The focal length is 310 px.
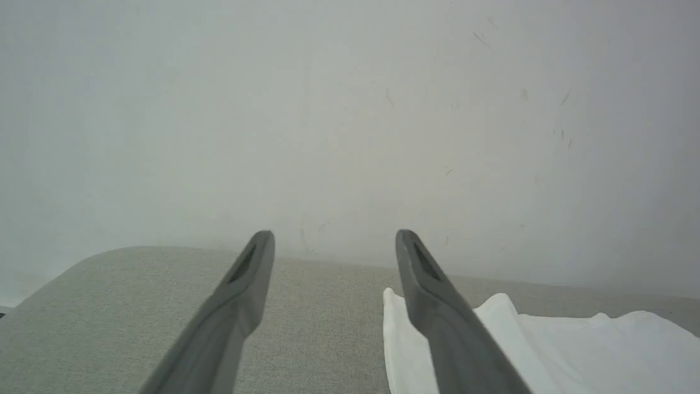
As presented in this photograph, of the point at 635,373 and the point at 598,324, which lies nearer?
the point at 635,373

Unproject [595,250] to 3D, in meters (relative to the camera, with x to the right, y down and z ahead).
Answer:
(0.452, 0.099, 0.567)

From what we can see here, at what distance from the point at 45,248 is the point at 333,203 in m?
0.60

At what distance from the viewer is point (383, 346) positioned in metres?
0.30

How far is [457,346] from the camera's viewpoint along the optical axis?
73 millimetres

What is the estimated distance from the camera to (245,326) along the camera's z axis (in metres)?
0.08

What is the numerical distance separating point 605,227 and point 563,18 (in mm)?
365

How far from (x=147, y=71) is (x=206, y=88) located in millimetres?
95

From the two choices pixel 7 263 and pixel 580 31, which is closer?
pixel 580 31

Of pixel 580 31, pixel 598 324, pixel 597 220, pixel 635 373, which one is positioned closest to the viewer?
pixel 635 373

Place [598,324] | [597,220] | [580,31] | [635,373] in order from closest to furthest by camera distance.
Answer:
[635,373]
[598,324]
[580,31]
[597,220]

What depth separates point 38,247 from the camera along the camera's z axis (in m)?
0.60

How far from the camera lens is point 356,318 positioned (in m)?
0.34

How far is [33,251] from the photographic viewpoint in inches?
23.78

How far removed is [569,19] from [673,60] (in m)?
0.18

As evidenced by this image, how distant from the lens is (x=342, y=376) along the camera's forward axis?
0.884 ft

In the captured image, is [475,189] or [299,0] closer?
[299,0]

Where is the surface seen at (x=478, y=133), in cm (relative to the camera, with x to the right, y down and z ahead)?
(20.6, -10.2, 50.3)

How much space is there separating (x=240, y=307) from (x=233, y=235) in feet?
1.81

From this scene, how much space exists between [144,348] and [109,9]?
0.49 metres

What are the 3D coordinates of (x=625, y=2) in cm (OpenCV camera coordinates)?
(40.2, -28.3, 43.1)

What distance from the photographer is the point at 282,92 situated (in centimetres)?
49.3

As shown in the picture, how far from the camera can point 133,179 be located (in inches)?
21.82
